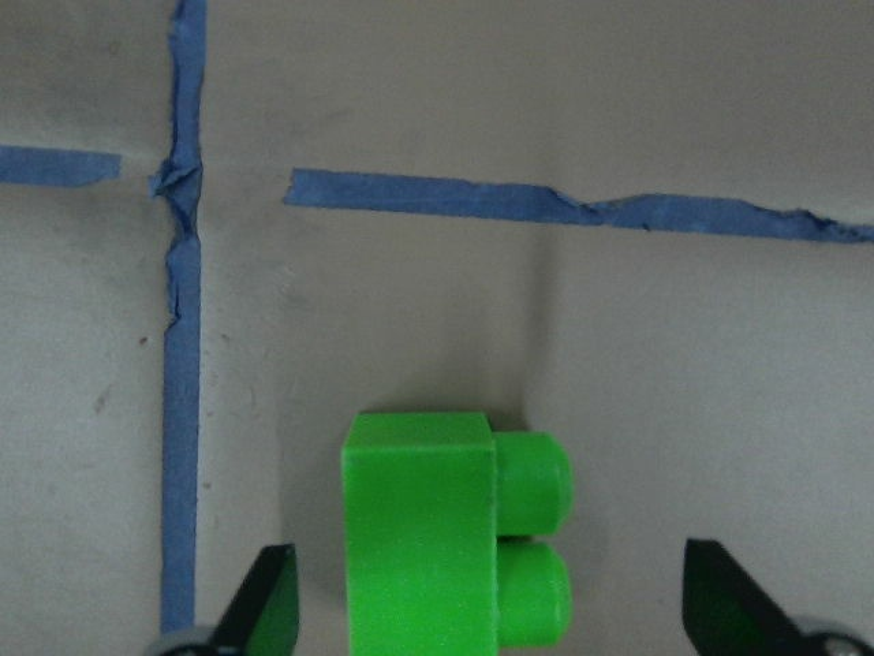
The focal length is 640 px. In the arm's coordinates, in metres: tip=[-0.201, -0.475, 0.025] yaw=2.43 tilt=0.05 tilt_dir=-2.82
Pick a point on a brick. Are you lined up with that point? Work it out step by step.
Brick: pixel (425, 539)
Where the gripper would land: (486, 556)
Offset right in the picture ≈ -0.016 m
Offset up in the picture ≈ 0.006 m
Picture right, in the arm's axes = (cos(yaw), sin(yaw)) = (cos(2.43), sin(2.43)) = (-0.757, 0.653)
Picture up, in the arm's axes = (-sin(yaw), cos(yaw)) = (-0.653, -0.757)
Move = offset right × picture right + offset up × picture up = -0.016 × (-0.757, 0.653) + 0.006 × (-0.653, -0.757) = (0.008, -0.015) m
Target = tip + move = (-0.201, -0.475) + (0.008, -0.015) = (-0.193, -0.490) m
Distance to move = √(0.008² + (-0.015)²) = 0.017 m
Lined up (within 0.02 m)? 0.017 < 0.02, so yes
